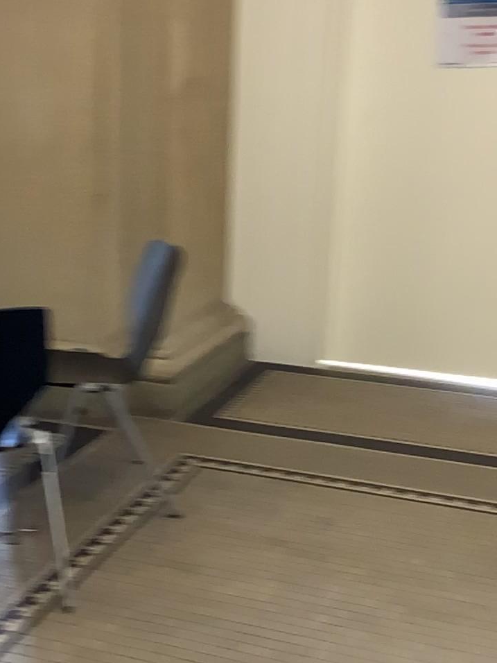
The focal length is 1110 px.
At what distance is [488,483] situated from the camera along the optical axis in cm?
384

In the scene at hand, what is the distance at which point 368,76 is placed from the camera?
4.94 meters

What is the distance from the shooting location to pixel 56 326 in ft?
14.3

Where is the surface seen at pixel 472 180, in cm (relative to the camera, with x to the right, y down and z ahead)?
(98, -66, 492)

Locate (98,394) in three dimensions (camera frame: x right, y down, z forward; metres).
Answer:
(-0.60, 0.25, 4.37)

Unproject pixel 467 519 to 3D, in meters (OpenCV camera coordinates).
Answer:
(0.69, 0.59, 3.52)

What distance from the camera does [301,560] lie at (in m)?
3.19

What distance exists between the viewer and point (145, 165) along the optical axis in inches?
169

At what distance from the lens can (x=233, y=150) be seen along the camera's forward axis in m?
4.93

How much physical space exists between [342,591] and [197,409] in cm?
155

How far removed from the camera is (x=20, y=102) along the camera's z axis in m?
4.24

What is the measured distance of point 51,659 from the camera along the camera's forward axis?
2612 millimetres

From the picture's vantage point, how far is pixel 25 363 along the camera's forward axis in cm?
271
